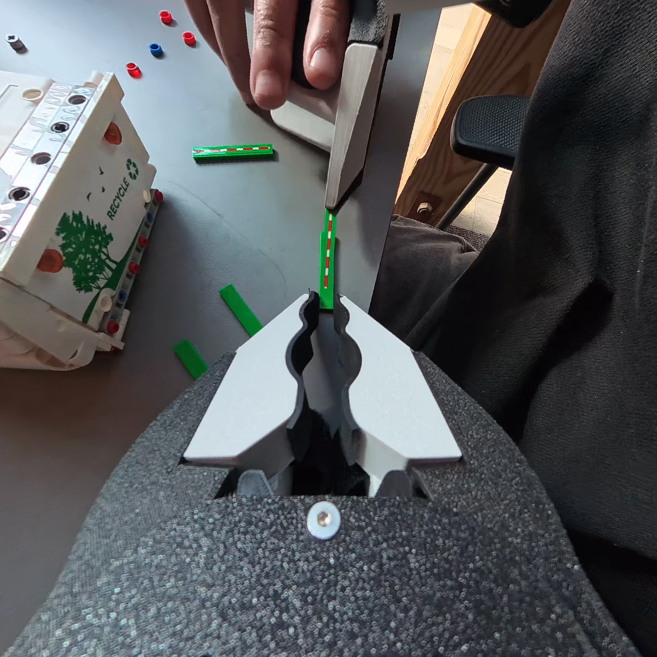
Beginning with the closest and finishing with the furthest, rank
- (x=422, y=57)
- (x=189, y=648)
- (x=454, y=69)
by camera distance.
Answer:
1. (x=189, y=648)
2. (x=422, y=57)
3. (x=454, y=69)

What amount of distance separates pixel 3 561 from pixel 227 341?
12.1 centimetres

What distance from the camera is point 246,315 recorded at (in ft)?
0.473

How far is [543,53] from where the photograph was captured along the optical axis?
1.622 ft

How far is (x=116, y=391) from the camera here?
0.431ft

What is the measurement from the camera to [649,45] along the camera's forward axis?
134mm

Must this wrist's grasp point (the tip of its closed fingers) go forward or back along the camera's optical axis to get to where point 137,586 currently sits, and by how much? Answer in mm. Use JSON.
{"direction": "back", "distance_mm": 111}

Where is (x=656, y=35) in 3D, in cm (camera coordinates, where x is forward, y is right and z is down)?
(13.2, 15.7, -14.0)

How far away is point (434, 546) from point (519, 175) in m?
0.236

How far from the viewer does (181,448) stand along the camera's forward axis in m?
0.065

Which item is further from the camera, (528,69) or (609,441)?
(528,69)

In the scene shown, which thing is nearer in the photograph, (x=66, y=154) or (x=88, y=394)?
(x=66, y=154)

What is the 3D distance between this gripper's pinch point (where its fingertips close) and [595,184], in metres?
0.167

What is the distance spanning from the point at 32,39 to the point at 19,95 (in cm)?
15.3

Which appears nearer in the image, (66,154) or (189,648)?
(189,648)

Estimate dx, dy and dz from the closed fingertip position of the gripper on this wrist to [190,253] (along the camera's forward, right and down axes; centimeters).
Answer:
(0.1, -7.7, -2.7)

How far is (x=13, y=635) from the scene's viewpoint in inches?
4.14

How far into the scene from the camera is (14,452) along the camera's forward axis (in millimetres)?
121

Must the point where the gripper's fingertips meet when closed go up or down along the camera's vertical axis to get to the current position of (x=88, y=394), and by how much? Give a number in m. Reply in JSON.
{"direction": "down", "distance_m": 0.045}

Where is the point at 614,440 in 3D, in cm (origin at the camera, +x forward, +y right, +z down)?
(13.7, 14.2, 5.5)

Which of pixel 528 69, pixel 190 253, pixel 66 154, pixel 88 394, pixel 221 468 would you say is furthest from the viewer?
pixel 528 69

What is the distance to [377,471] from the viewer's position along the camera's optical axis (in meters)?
0.071

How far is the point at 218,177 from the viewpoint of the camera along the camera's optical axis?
168 mm

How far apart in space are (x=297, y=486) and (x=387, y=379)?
3.11 inches

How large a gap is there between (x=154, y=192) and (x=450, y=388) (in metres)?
0.176

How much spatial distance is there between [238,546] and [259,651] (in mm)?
13

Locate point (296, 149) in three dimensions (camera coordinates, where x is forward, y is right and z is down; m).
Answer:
(0.179, -0.021, -0.116)
